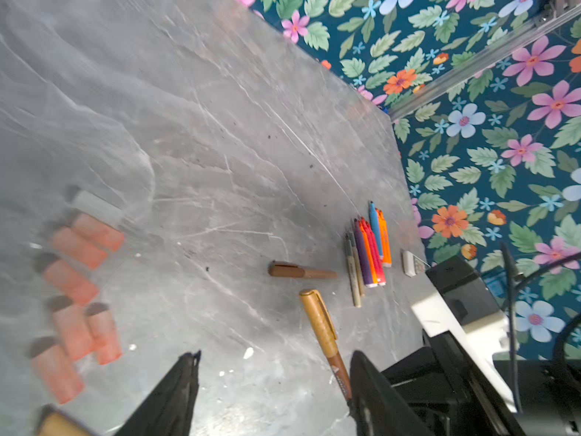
1. Please say if the brown pen located at (x=323, y=326) is on the left or right of the tool.
right
2. Checking: how far is the brown pen located at (x=323, y=326) from my camera right now (millimeters)? A rough figure will do.
194 mm
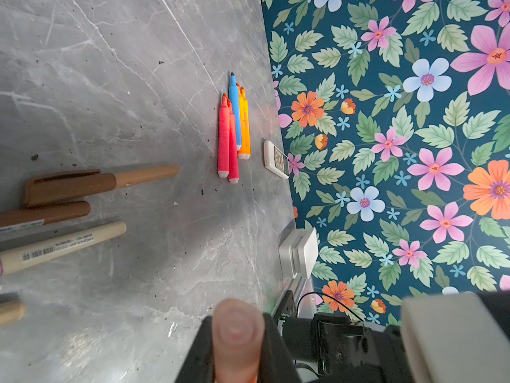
3. Checking: how far is the orange plastic felt-tip pen located at (x=238, y=321) from my camera right now (millimeters)? A rough figure will do.
73 mm
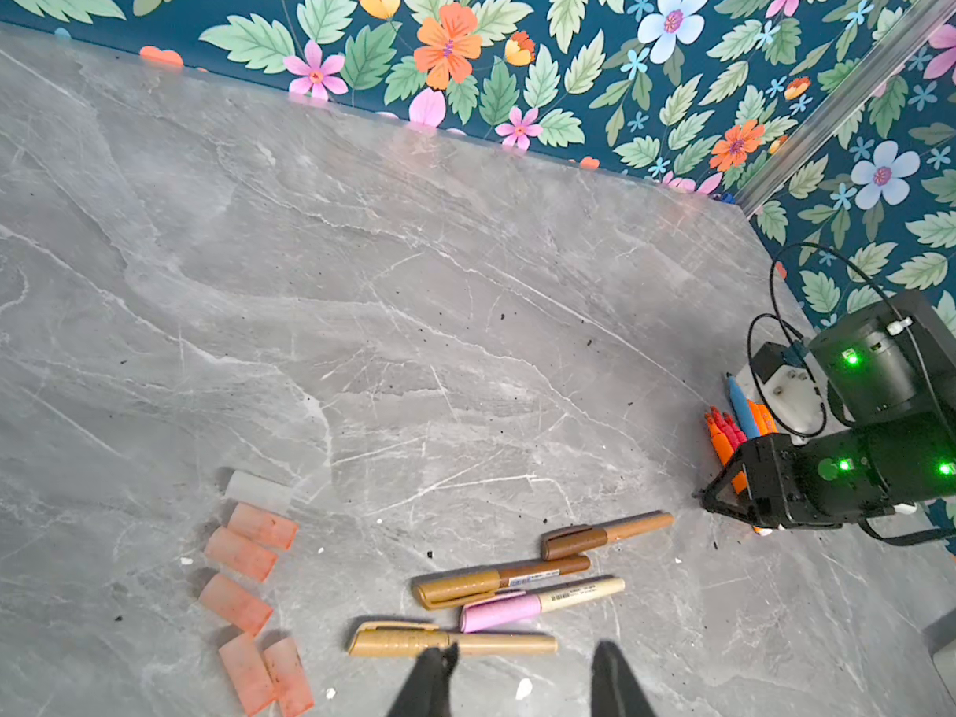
4. Checking: how far is the pinkish cap located at (x=519, y=605) from my camera right now (millimeters)? A rough figure will do.
354 mm
